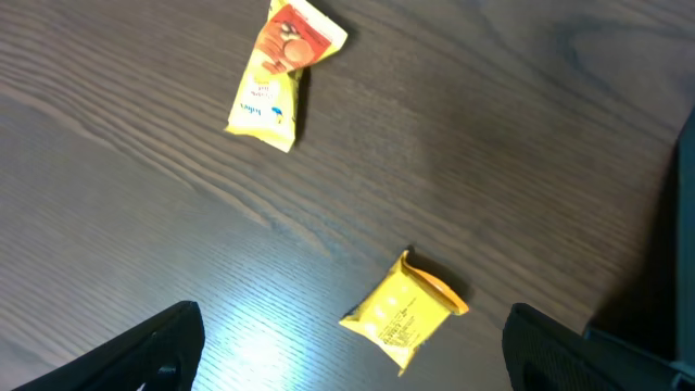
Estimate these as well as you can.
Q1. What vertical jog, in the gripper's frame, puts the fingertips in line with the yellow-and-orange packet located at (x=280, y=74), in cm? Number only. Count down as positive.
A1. -3.6

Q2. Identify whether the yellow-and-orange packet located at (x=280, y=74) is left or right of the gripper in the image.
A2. left

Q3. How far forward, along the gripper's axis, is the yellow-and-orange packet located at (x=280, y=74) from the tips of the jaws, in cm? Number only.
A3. 21.9

